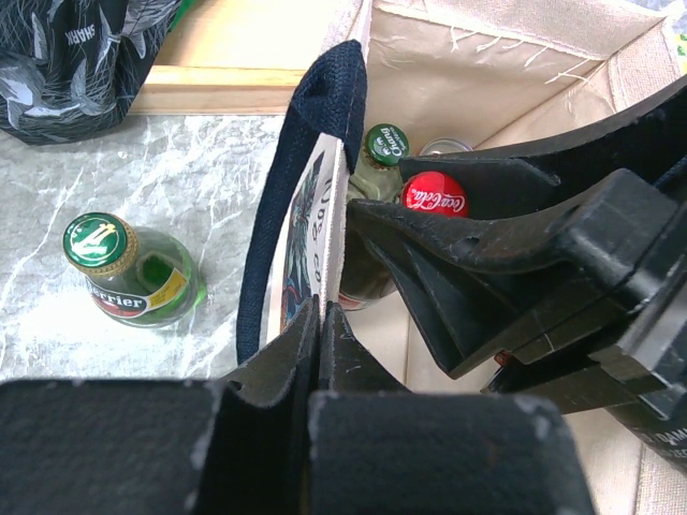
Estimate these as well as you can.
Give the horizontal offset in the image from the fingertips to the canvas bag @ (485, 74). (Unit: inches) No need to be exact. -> From here, 3 inches to the right.
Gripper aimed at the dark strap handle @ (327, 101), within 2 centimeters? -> no
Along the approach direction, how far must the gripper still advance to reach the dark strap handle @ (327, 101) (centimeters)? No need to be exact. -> It's 5 centimeters.
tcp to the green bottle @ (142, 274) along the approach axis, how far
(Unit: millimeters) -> The green bottle @ (142, 274) is 51 millimeters ahead.
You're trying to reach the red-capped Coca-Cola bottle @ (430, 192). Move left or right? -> Right, as far as I can tell.
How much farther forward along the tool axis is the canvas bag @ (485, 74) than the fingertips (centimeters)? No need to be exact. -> 14 centimeters in the pointing direction.
